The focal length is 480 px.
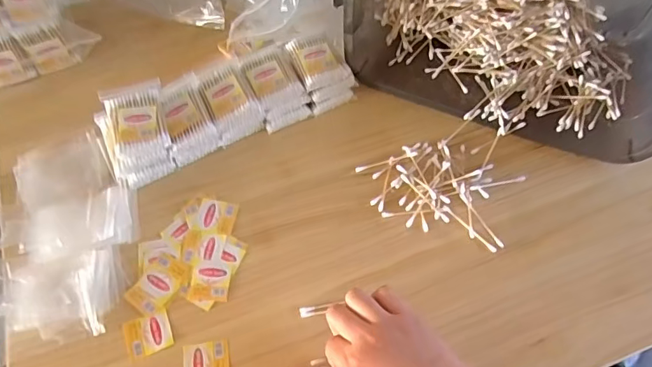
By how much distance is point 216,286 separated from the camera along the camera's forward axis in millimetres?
490

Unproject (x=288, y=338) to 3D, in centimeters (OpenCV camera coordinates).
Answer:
(-3.7, 14.9, 46.3)

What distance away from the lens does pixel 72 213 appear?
525mm

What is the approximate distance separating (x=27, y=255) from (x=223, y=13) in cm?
37.8

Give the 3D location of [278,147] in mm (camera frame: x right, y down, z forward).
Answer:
(-56, -43, 571)

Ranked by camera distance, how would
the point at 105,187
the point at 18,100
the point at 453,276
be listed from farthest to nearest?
1. the point at 18,100
2. the point at 105,187
3. the point at 453,276

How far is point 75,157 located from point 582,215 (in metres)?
0.58

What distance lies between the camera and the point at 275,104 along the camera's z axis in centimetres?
55.5

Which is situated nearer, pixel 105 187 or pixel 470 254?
pixel 470 254

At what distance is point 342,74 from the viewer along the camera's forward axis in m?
0.57

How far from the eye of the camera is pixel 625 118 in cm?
55.9

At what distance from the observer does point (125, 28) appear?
67.8 cm

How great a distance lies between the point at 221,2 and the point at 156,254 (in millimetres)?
344

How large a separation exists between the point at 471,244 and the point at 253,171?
25.4 centimetres

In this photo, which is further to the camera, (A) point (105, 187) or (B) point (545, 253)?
(A) point (105, 187)

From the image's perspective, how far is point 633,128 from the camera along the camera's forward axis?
0.55 metres

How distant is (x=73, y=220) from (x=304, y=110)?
11.23 inches

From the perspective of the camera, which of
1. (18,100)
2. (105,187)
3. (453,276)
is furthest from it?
(18,100)

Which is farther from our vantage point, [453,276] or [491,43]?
[491,43]

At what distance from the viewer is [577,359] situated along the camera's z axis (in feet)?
1.43

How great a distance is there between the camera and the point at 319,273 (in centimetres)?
49.1

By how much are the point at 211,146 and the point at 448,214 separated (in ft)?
0.92

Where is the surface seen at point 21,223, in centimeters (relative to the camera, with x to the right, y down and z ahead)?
(-33.2, 4.3, 52.2)
